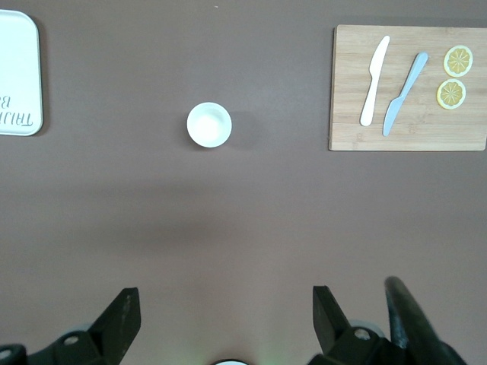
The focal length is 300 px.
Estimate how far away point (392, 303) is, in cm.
10.7
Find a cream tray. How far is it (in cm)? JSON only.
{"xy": [15, 72], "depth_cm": 54.7}
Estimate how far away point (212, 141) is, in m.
0.53
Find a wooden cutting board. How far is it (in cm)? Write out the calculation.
Pixel: (426, 110)
Endpoints: (408, 149), (409, 26)
Apparent size = sqrt((409 - 408)**2 + (149 - 26)**2) = 123 px
True size ~ 23.8 cm
Depth = focal length * true size / apparent size = 300 * 23.8 / 123 = 58.0 cm
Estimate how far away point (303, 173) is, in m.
0.61
